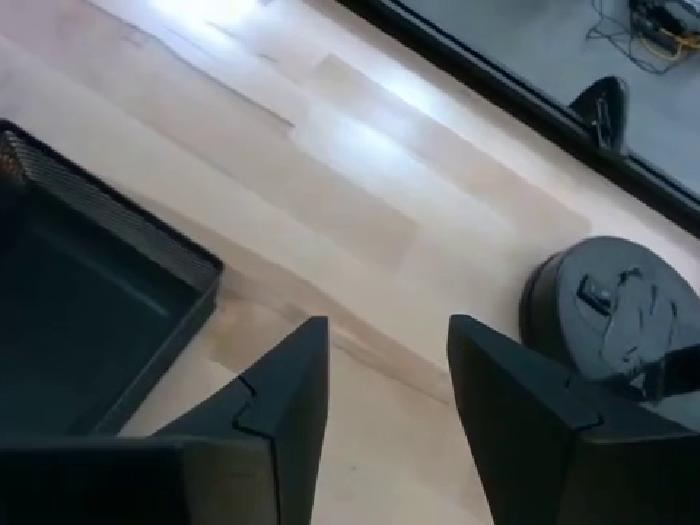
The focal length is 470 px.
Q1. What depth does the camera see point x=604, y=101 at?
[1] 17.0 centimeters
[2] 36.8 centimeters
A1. [2]

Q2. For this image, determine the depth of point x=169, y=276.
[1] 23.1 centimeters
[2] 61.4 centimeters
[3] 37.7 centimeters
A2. [1]

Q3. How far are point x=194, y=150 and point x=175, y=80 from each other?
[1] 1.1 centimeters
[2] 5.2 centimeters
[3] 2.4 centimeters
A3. [2]

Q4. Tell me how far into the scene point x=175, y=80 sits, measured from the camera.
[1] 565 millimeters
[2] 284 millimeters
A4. [2]

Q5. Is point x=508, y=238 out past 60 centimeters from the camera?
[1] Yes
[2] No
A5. [2]

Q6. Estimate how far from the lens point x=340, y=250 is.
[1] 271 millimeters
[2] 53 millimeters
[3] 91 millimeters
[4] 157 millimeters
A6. [1]

